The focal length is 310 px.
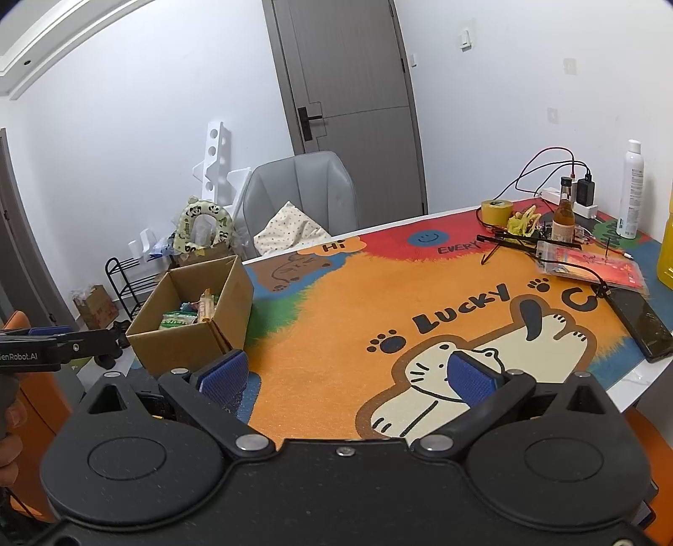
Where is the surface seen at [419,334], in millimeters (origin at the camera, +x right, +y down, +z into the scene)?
(100, 78, 419)

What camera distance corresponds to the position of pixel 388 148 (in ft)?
6.620

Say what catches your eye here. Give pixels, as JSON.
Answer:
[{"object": "black phone", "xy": [644, 328]}, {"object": "snacks", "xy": [189, 317]}]

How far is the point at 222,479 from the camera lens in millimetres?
45

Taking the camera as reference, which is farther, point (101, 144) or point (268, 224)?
point (101, 144)

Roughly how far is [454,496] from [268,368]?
0.401 meters

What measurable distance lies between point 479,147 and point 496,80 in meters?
0.369

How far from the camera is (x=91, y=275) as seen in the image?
79.29 inches

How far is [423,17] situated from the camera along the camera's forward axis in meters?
1.267

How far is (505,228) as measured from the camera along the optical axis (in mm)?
615

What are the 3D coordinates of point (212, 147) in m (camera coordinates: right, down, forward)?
(-0.855, -0.834, 1.760)

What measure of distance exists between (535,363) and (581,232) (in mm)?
406

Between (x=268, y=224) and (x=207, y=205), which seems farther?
(x=207, y=205)

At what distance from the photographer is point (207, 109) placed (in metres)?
1.690

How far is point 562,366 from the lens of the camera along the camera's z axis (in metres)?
0.305

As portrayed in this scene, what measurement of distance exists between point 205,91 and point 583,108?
2.020 m

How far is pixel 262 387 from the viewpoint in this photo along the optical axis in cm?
38.3

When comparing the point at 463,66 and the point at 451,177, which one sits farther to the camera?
the point at 451,177
